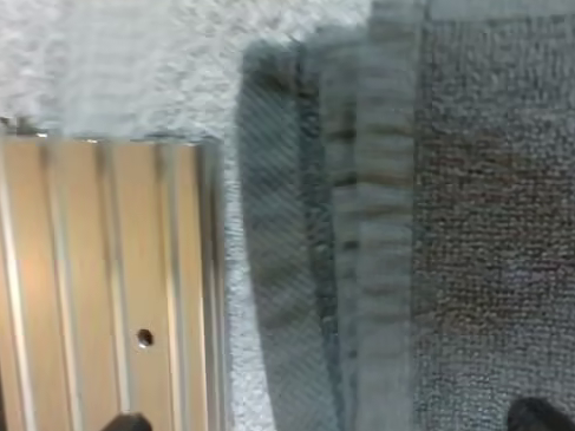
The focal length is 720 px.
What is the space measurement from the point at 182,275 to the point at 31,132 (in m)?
0.064

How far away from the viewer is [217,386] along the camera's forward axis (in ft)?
0.683

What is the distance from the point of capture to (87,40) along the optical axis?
0.206 m

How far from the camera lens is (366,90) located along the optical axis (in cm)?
18.1

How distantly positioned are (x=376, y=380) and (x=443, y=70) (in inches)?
3.25

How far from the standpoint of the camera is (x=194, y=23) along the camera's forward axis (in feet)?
0.639

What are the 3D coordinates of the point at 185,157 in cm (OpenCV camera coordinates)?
(-2.7, -1.6, 19.6)

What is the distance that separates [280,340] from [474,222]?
6.3cm

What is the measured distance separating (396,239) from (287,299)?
3.6cm

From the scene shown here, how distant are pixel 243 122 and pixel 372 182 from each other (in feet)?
0.126

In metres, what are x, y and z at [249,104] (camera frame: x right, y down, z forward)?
(-0.010, -0.029, 0.193)

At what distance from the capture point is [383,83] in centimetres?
17.9

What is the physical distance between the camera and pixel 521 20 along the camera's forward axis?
0.166 m

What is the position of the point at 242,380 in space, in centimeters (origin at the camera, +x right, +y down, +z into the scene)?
(-1.3, 4.8, 20.8)

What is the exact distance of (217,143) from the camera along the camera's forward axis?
197 mm

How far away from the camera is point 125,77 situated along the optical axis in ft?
0.670

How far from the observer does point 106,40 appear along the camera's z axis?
204 millimetres

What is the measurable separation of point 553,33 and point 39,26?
0.139 m
